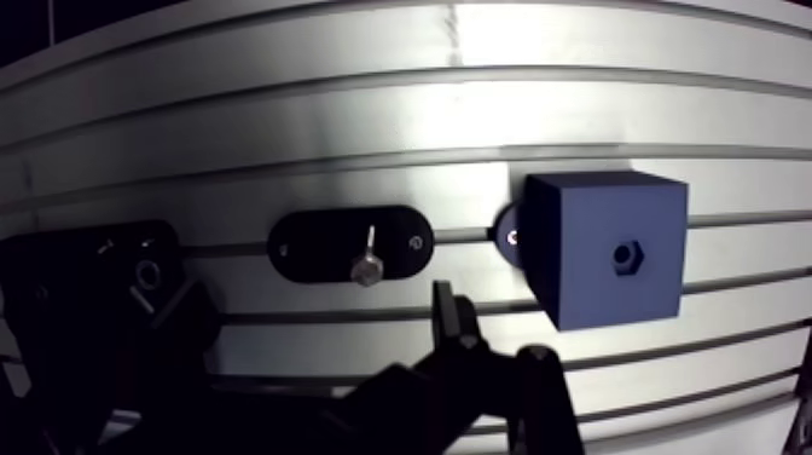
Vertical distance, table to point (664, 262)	7 cm
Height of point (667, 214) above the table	7 cm
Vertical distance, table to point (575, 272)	7 cm
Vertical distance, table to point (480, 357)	17 cm
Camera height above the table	28 cm
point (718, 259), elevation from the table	0 cm
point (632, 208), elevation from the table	7 cm
